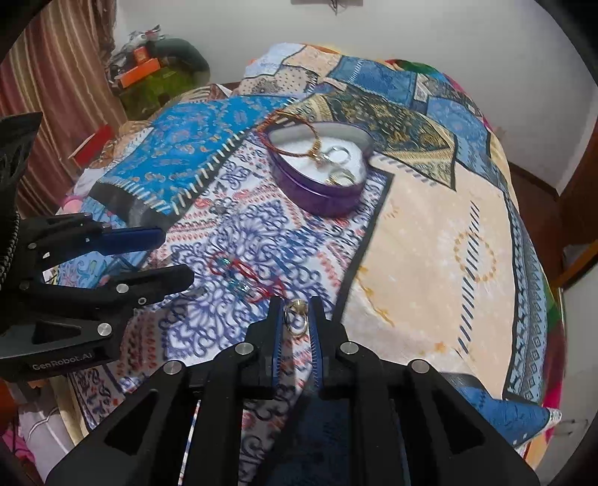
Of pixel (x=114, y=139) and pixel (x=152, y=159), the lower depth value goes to pixel (x=152, y=159).
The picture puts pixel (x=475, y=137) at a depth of 0.41 m.
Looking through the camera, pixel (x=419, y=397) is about 0.05 m away.
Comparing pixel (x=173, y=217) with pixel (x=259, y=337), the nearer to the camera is pixel (x=259, y=337).
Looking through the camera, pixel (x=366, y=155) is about 0.19 m away.
